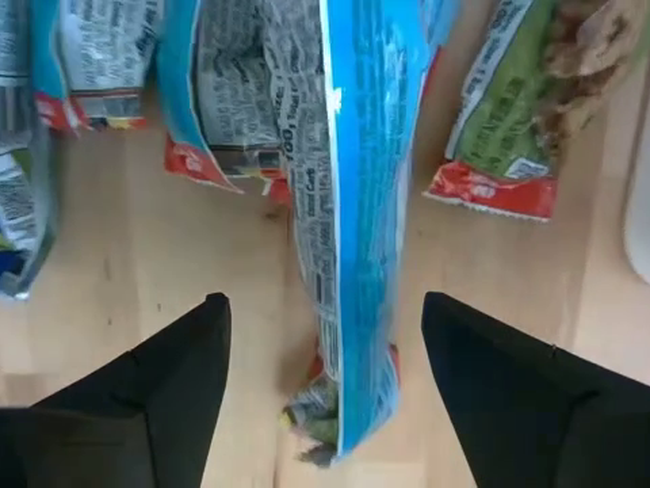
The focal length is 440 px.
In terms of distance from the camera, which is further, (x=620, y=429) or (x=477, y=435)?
(x=477, y=435)

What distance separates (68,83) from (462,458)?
15.4cm

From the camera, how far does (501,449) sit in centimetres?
7.7

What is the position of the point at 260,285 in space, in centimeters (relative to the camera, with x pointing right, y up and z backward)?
(-1.9, -1.2, -12.6)

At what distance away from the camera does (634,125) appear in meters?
0.123

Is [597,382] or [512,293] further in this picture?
[512,293]

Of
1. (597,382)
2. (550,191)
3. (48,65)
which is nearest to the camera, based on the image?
(597,382)

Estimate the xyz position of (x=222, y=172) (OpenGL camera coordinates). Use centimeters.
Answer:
(-2.4, 1.6, -10.1)

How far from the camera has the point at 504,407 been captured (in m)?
0.076

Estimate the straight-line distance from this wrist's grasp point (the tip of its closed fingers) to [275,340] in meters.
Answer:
0.029

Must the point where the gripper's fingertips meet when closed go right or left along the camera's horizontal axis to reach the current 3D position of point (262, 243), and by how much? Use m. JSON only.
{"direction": "left", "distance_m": 0.021}

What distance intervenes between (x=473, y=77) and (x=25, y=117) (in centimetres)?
10.4

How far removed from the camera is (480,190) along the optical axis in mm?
120

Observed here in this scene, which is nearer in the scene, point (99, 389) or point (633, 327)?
point (99, 389)

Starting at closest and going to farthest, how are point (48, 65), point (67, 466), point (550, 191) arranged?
point (67, 466) → point (48, 65) → point (550, 191)

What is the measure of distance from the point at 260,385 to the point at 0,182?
8.7 cm

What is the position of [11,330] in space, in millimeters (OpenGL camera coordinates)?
(-92, -25, -123)

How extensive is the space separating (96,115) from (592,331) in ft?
0.492

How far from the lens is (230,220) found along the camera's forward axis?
0.121 meters

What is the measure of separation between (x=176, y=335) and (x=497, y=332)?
0.194 feet

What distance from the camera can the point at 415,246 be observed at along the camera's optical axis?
0.127 m

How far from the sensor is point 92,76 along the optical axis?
0.091 meters

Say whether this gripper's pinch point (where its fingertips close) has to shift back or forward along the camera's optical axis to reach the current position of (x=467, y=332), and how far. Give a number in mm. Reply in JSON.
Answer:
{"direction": "back", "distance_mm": 23}

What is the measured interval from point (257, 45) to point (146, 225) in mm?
59

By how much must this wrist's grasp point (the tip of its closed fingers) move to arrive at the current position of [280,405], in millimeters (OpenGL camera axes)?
(-17, -32, -26)

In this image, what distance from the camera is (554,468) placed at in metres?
0.065

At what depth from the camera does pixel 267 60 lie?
84mm
